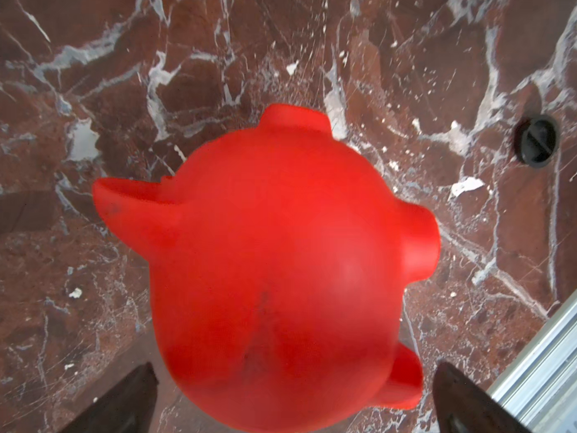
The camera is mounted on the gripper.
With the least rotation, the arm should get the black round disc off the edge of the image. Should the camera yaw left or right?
left
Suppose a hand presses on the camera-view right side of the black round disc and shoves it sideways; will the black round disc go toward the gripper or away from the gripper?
toward the gripper
